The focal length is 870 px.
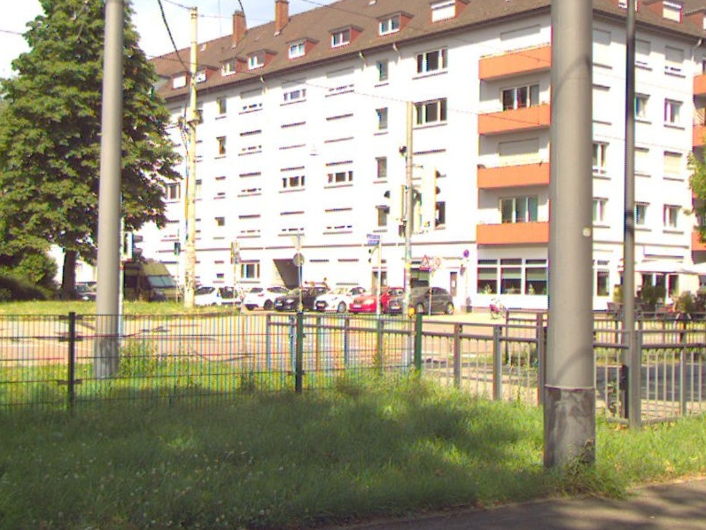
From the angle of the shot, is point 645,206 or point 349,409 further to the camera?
point 645,206

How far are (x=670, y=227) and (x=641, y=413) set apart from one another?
152ft

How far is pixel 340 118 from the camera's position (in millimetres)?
55987

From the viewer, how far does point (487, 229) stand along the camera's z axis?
47.8 meters

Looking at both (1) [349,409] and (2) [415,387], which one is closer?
(1) [349,409]

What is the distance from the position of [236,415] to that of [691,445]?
3934 mm

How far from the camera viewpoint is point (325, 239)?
56359 millimetres

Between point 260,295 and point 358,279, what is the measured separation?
5923 millimetres

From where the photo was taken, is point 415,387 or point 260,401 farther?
point 415,387

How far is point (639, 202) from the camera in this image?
5104 cm

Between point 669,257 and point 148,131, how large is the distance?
26.2m

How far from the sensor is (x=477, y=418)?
26.6ft

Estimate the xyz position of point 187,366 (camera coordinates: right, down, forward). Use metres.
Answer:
(-2.55, 1.49, 13.12)

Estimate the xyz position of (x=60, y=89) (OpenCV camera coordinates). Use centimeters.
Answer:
(-1321, -763, 3814)

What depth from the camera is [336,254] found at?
184 feet

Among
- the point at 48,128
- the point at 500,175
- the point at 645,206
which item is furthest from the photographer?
the point at 645,206

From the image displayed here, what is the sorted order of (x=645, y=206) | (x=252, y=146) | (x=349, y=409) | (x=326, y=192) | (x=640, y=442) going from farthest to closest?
(x=252, y=146) > (x=326, y=192) > (x=645, y=206) > (x=349, y=409) > (x=640, y=442)

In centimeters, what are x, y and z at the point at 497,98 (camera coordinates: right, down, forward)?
(768, -868, 4876)

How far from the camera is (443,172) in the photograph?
50563 mm

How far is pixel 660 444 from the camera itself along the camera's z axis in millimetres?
7493

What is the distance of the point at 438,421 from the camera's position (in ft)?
26.8

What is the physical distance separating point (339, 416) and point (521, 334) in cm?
251

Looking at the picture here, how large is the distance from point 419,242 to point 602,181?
34.1 ft
